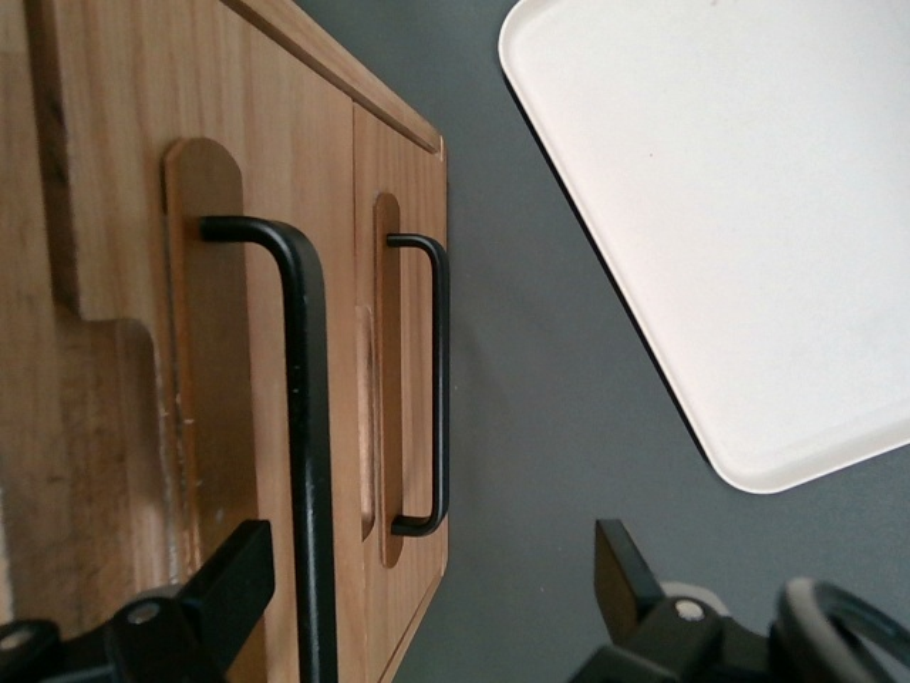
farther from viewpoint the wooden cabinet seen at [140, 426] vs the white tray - the white tray
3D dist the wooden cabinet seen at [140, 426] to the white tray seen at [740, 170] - 37.3 centimeters
